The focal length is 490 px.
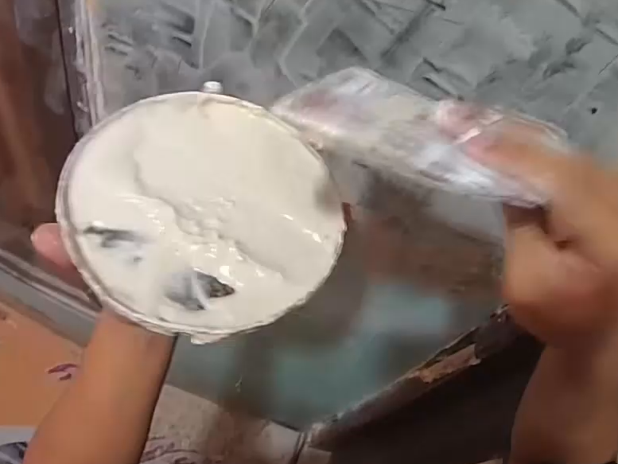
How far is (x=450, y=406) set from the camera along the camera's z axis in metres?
1.281

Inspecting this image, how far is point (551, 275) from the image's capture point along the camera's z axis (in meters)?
0.192

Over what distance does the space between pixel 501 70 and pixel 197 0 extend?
26.5 cm

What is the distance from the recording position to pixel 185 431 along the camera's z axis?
56.87 inches

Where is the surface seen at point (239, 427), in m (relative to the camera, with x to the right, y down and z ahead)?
(-0.205, 0.649, 1.506)

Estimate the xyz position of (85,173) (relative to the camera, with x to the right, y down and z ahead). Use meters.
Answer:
(-0.123, -0.030, 0.248)

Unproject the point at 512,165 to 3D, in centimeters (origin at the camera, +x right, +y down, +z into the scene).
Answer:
(7.5, -2.1, 16.6)

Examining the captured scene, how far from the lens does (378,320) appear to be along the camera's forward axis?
73.2cm

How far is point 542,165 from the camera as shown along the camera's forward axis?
6.38 inches

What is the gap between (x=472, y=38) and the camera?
0.349 meters

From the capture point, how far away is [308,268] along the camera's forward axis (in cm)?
25.8

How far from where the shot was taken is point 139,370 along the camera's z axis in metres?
0.327

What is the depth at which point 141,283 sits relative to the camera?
0.770ft
